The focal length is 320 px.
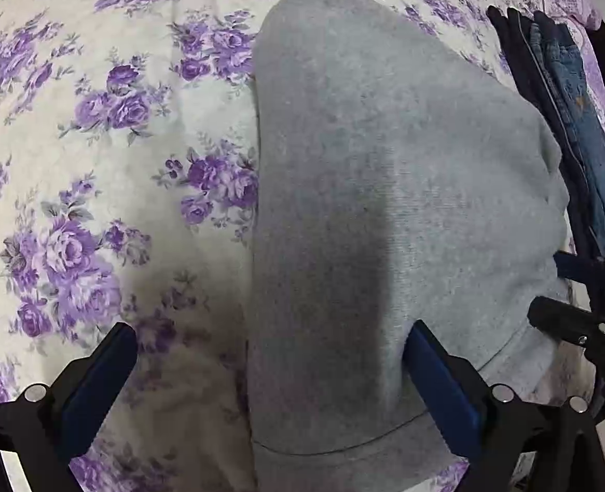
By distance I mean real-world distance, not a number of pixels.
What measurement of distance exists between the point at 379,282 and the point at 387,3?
0.945ft

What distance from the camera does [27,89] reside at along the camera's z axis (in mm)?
116

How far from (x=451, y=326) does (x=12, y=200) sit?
8.30 inches

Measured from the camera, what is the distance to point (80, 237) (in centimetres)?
11.5

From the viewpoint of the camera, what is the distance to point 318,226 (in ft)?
0.350

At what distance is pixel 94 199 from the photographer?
121mm

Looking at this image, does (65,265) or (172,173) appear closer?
(65,265)

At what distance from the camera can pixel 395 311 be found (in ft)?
0.331

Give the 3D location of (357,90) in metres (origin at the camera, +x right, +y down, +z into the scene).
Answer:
(0.021, -0.055, 0.104)

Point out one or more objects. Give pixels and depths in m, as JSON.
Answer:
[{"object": "purple-flowered bedsheet", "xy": [26, 131], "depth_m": 0.114}]

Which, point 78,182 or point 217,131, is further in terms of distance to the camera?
point 217,131

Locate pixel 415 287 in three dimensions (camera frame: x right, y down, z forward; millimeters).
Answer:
(39, 14, 105)

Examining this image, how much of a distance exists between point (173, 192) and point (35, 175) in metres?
0.074

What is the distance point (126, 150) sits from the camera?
0.133 metres

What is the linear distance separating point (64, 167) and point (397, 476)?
202 millimetres

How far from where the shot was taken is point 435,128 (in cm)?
11.0

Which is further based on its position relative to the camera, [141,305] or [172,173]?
[172,173]

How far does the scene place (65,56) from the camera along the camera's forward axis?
124 mm
